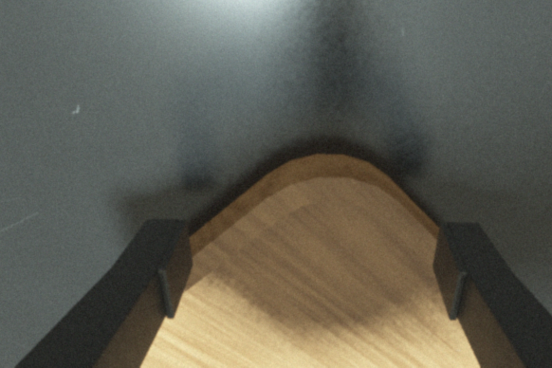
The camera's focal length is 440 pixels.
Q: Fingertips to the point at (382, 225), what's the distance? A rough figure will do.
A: 28 millimetres
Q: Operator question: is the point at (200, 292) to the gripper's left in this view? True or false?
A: True
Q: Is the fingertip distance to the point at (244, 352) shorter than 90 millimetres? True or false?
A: True
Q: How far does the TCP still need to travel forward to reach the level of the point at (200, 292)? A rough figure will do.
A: 14 millimetres
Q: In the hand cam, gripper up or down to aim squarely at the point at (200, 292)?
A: Down
